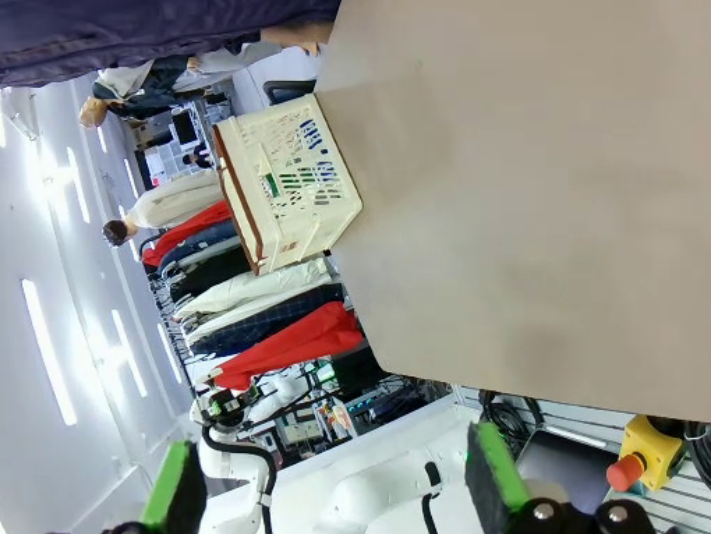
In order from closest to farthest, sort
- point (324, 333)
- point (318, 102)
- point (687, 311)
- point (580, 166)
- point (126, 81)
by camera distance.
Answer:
point (687, 311) → point (580, 166) → point (318, 102) → point (324, 333) → point (126, 81)

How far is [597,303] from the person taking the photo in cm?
41.0

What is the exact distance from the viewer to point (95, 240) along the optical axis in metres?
5.325

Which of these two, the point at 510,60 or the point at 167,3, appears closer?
the point at 510,60

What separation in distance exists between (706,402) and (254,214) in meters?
0.738

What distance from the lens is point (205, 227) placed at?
90.59 inches

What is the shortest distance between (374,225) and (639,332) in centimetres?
58.6

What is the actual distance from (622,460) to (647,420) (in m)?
0.059

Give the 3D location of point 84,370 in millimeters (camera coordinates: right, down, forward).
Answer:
(-2391, 891, 3893)

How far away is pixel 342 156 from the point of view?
3.019 ft

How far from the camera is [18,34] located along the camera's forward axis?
0.476 meters

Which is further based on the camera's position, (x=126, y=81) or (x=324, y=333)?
(x=126, y=81)

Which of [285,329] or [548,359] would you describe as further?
[285,329]

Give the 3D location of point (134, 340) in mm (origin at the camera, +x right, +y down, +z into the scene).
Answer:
(-2713, 890, 5678)

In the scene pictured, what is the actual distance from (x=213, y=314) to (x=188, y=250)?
33.9cm

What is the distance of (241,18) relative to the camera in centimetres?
65.0

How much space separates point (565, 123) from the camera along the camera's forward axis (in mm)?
369

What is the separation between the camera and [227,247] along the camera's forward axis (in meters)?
2.291

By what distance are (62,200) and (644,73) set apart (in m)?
5.580

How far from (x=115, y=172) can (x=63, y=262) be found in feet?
5.576

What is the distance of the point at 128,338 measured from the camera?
552.8 centimetres

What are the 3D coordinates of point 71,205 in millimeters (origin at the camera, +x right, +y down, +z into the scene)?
(-3210, -726, 5016)

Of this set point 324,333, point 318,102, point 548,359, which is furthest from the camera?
point 324,333
